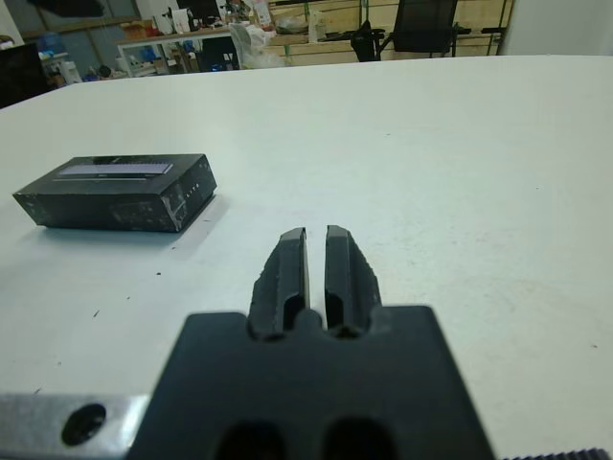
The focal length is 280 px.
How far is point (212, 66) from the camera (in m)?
3.420
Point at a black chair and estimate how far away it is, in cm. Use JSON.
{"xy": [421, 20], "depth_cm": 202.3}
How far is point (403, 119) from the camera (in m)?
0.299
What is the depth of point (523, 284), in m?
0.125
